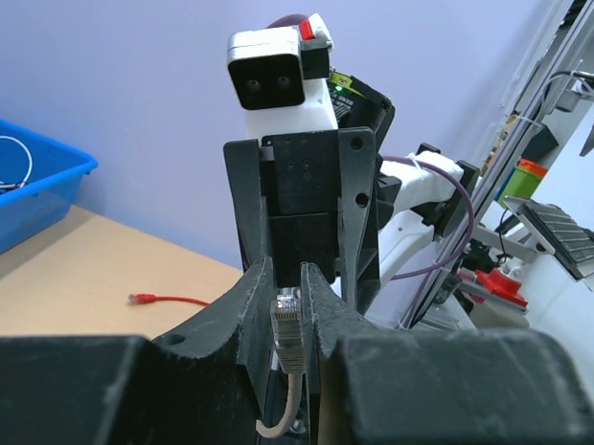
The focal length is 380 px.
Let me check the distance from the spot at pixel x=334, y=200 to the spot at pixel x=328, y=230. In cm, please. From the spot at pixel x=334, y=200 to the spot at pixel x=328, y=230 it is 1.9 centimetres.
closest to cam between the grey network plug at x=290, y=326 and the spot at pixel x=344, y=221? Of the grey network plug at x=290, y=326 and the spot at pixel x=344, y=221, the lower depth value goes to the grey network plug at x=290, y=326.
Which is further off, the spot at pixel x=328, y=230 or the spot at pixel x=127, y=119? Of the pair the spot at pixel x=328, y=230 and the spot at pixel x=127, y=119, the one farther out is the spot at pixel x=127, y=119.
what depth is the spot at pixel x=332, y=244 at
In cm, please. From the look of it, the spot at pixel x=332, y=244 is 23.1 centimetres from the camera.
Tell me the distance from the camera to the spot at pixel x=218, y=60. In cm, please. The image puts the spot at pixel x=218, y=60 at a depth of 71.2 centimetres.
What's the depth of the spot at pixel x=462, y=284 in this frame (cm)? Along the camera's viewing axis, the spot at pixel x=462, y=284 is 133.2 centimetres out.
